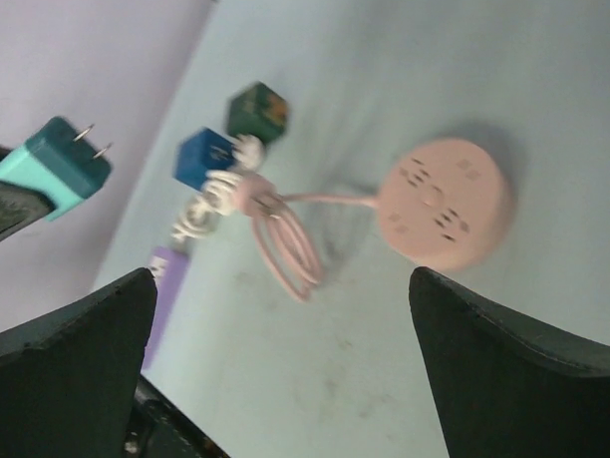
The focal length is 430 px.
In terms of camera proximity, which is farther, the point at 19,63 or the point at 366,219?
the point at 19,63

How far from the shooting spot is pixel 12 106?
2.227 ft

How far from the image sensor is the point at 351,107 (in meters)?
0.473

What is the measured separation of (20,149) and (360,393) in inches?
11.44

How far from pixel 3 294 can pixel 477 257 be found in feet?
2.500

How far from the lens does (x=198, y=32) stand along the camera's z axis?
2.918 feet

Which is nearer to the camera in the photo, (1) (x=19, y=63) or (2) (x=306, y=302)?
(2) (x=306, y=302)

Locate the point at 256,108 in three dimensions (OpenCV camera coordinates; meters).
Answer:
(-0.057, -0.141, 0.498)

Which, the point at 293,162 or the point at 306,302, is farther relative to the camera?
the point at 293,162

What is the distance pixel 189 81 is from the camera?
30.89 inches

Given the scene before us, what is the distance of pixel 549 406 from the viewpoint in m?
0.071

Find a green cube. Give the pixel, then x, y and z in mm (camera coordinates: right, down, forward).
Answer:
(260, 109), at (-53, -141, 503)

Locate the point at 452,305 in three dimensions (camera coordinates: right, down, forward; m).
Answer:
(0.037, 0.020, 0.112)

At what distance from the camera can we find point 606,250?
274 millimetres

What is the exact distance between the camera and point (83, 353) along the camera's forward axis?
0.312ft

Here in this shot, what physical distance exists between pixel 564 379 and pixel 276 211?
0.304 metres

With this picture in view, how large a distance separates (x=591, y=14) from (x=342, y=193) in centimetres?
24.4

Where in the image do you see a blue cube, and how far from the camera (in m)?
(203, 155), 0.540 m

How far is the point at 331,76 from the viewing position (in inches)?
20.27
